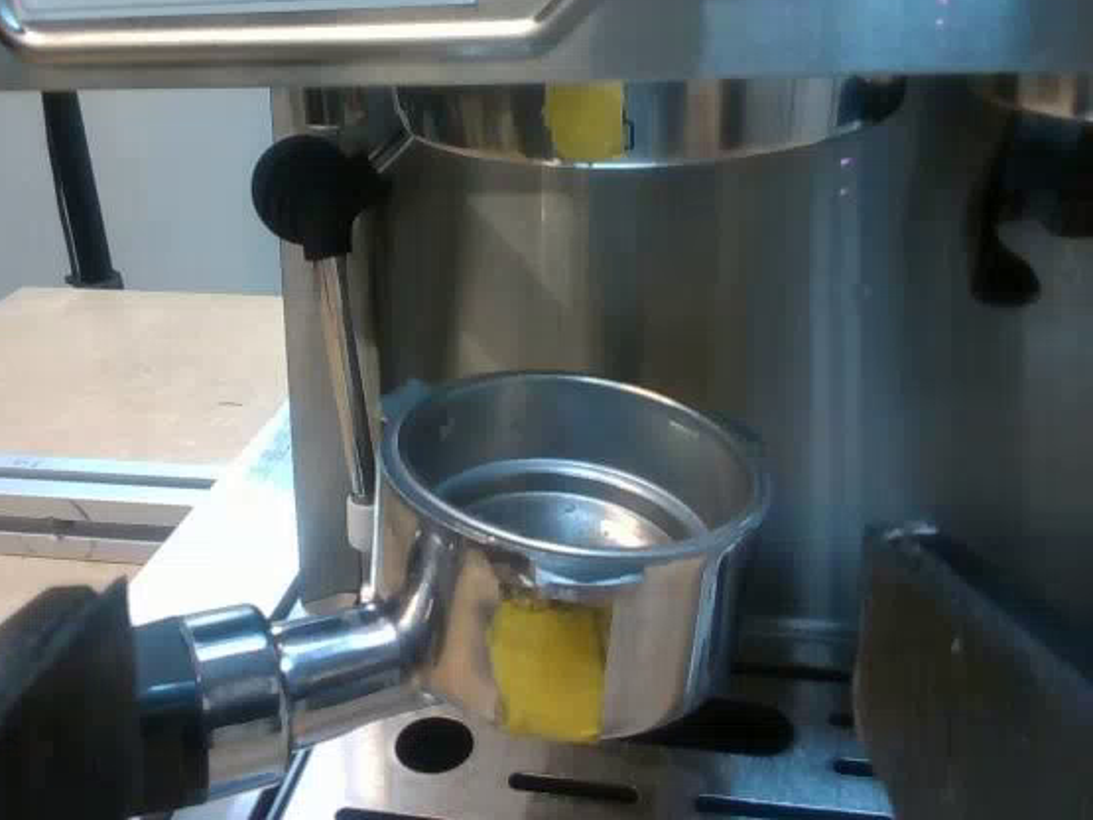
Q1. In a left-to-right mirrored copy of this picture, which half holds the black knob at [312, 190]: left or right?
A1. right

Q2. Say someone nudges the black knob straight toward the middle of the picture. Would it slide right or left?
A2. right

